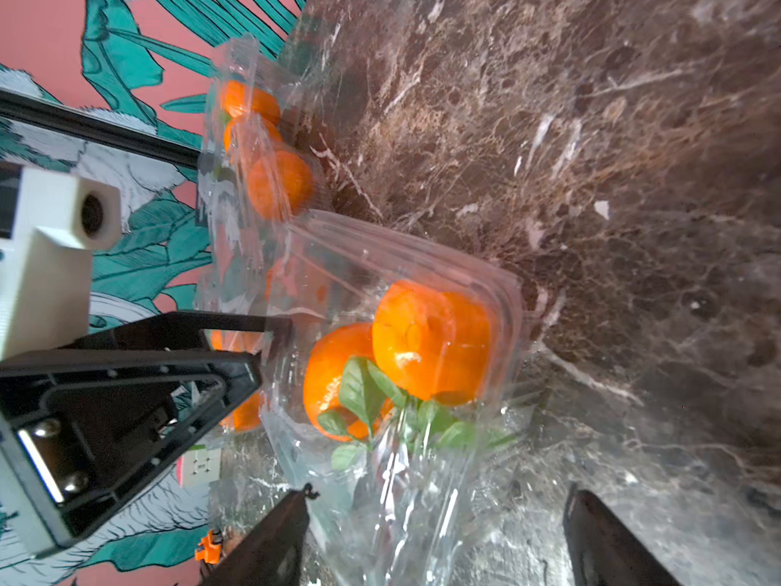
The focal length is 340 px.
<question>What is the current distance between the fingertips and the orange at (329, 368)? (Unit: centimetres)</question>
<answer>9.8cm</answer>
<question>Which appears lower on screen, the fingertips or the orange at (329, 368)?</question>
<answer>the fingertips</answer>
